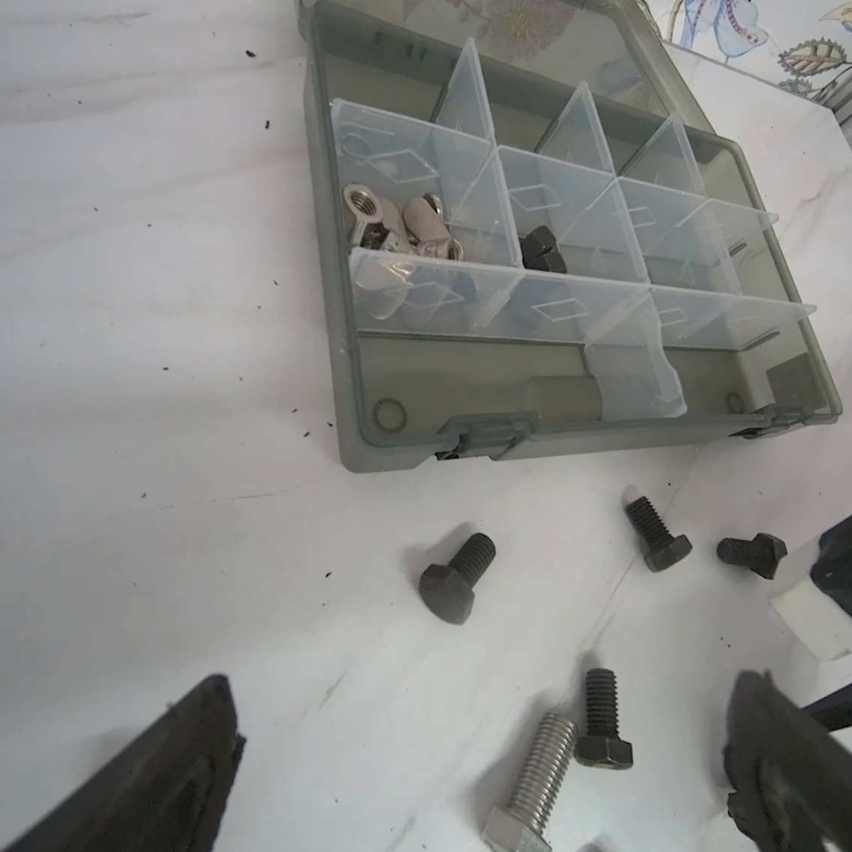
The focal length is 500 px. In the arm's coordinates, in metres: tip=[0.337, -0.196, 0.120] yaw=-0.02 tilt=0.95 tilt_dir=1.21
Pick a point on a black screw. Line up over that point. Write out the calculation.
Black screw: pixel (668, 550)
Spot straight below the gripper: (349, 680)
Gap right in the image: about 0.147 m
Gap up in the image: about 0.051 m
Image right, in the arm's axes = (cos(yaw), sin(yaw)) = (cos(-0.02), sin(-0.02)) = (1.000, -0.020)
Image up, in the arm's axes = (-sin(yaw), cos(yaw)) = (0.020, 1.000)
Move = gap right * image right + gap up * image up = 0.147 * (1.000, -0.020) + 0.051 * (0.020, 1.000) = (0.148, 0.048) m
New position = tip + move = (0.337, -0.196) + (0.148, 0.048) = (0.485, -0.148) m
Length of the move = sqrt(0.148^2 + 0.048^2) = 0.156 m
Lined up before moving (within 0.02 m)? 0.156 >= 0.02, so no
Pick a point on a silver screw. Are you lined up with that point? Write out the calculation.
Silver screw: pixel (514, 827)
Spot straight below the gripper: (349, 680)
Gap right in the image: about 0.058 m
Gap up in the image: about -0.044 m
Image right, in the arm's axes = (cos(yaw), sin(yaw)) = (cos(-0.02), sin(-0.02)) = (1.000, -0.020)
Image up, in the arm's axes = (-sin(yaw), cos(yaw)) = (0.020, 1.000)
Move = gap right * image right + gap up * image up = 0.058 * (1.000, -0.020) + (-0.044) * (0.020, 1.000) = (0.057, -0.045) m
New position = tip + move = (0.337, -0.196) + (0.057, -0.045) = (0.394, -0.241) m
Length of the move = sqrt(0.057^2 + (-0.045)^2) = 0.073 m
Lined up (within 0.02 m)? 0.073 >= 0.02, so no
